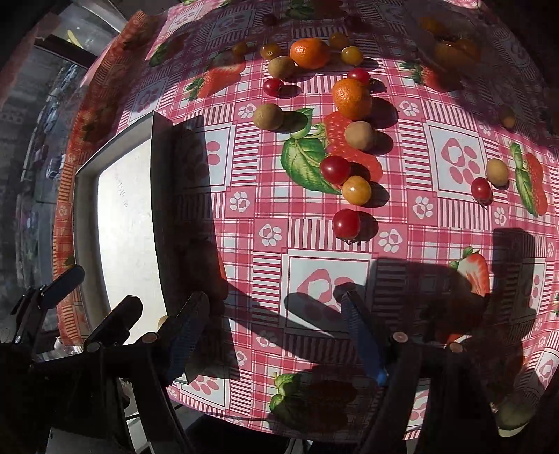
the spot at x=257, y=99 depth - 0.184 metres
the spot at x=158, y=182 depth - 0.183 metres
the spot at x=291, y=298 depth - 0.175 metres
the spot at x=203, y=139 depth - 0.199 metres
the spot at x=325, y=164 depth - 0.151 metres
